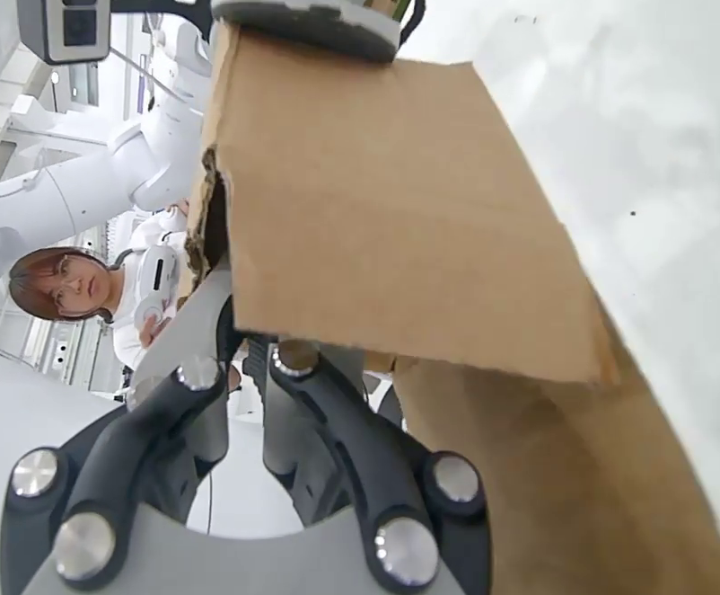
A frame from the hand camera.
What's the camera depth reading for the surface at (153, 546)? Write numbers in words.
six centimetres

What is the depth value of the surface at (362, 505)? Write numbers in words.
seven centimetres

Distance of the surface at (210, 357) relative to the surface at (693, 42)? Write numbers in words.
thirty-one centimetres

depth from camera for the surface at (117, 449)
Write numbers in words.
six centimetres

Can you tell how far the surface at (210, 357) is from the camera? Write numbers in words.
eight centimetres

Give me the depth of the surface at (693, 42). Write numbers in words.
twenty-four centimetres

